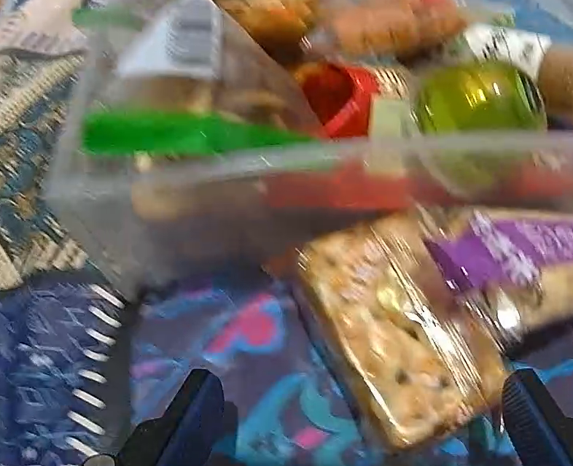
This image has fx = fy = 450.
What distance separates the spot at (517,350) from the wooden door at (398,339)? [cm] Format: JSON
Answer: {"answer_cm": null}
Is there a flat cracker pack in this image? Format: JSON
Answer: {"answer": true}
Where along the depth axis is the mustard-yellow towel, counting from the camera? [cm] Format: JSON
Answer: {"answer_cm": null}
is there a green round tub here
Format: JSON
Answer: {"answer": true}
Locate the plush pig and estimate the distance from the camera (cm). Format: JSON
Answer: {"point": null, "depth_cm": null}
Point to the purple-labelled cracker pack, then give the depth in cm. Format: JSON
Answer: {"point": [524, 260], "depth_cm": 11}
